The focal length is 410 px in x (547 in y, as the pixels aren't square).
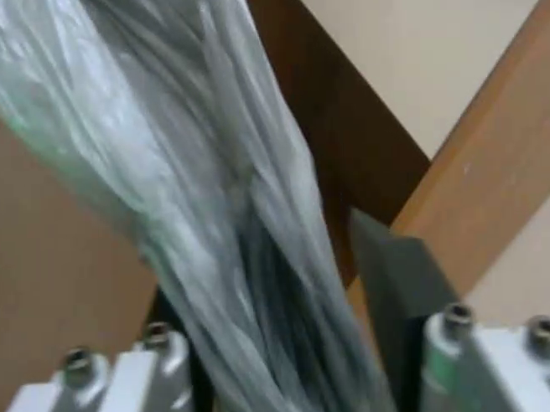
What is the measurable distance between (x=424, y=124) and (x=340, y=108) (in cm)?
46.5

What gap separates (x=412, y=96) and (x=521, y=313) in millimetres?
380

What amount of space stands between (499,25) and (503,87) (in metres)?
0.036

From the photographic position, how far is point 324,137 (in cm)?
84.9

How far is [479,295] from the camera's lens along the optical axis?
650 mm

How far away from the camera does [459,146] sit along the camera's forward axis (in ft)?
1.145

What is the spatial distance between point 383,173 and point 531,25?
0.428 meters

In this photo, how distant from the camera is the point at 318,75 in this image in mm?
818

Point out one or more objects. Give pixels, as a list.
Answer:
- bag (192, 153)

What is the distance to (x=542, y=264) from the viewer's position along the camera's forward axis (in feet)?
1.910

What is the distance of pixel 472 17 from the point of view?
334 mm

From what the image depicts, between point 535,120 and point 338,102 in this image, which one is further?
point 338,102

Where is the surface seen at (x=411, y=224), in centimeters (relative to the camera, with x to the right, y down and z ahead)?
(12.6, 1.3, 38.4)

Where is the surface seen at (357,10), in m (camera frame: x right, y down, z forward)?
(0.082, -0.146, 0.409)

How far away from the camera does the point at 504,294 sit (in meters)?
0.620

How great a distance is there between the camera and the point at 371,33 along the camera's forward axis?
398 millimetres

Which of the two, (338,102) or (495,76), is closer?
(495,76)
